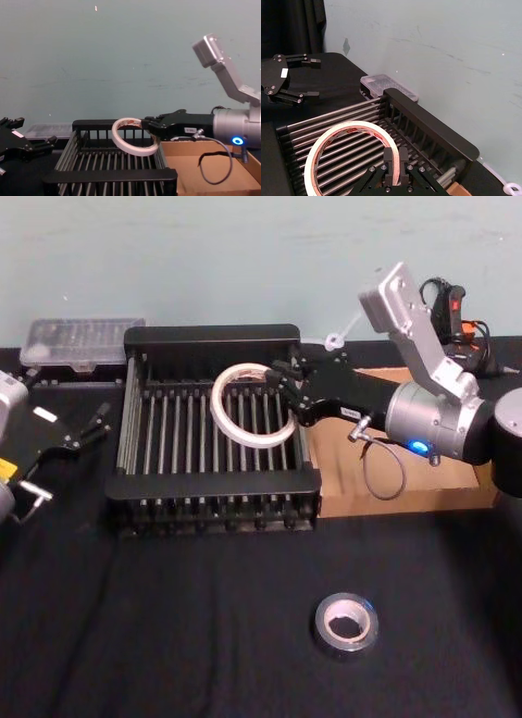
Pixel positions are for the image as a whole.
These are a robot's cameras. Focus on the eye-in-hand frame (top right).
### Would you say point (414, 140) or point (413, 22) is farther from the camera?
point (413, 22)

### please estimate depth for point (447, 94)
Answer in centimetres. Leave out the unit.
36.5

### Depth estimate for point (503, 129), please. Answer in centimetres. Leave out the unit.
28.6

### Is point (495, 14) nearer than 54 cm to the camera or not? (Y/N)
Y

